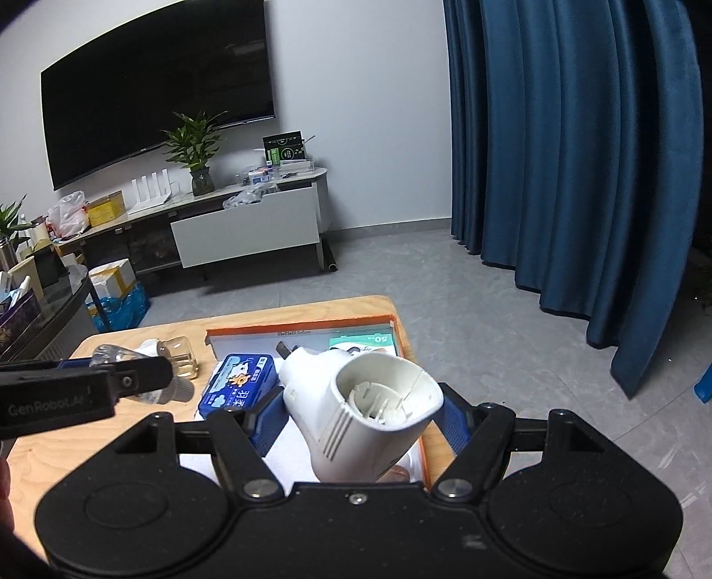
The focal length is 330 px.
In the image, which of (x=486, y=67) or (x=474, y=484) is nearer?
(x=474, y=484)

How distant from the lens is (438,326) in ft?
3.583

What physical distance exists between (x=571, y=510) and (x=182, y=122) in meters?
1.798

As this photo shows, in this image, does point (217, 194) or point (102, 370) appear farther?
point (217, 194)

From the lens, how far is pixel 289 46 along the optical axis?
1.215 m

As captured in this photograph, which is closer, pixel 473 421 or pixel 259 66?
pixel 473 421

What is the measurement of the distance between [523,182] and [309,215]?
85.6cm

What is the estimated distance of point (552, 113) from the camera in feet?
2.748

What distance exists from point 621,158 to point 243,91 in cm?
156.1

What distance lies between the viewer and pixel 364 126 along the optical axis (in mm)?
1497

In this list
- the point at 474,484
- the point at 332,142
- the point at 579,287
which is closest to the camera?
the point at 474,484

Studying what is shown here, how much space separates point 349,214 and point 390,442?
176.8cm

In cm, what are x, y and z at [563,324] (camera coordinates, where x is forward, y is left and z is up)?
(101.9, -73.1, -4.2)

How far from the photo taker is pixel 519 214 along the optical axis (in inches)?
49.24

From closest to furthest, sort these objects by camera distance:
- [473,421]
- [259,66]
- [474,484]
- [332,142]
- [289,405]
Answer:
[474,484], [473,421], [289,405], [259,66], [332,142]

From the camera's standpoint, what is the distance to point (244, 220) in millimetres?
1220

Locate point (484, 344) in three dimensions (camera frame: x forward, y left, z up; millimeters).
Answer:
(984, -395, -101)

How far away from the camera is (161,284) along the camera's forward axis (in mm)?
1576

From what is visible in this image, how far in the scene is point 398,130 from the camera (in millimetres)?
1520

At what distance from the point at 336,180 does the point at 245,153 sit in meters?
0.500

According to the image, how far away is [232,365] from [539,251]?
1.189m

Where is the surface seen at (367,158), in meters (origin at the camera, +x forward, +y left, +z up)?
(1.599, -0.045, 0.801)

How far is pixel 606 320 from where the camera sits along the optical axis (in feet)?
2.728
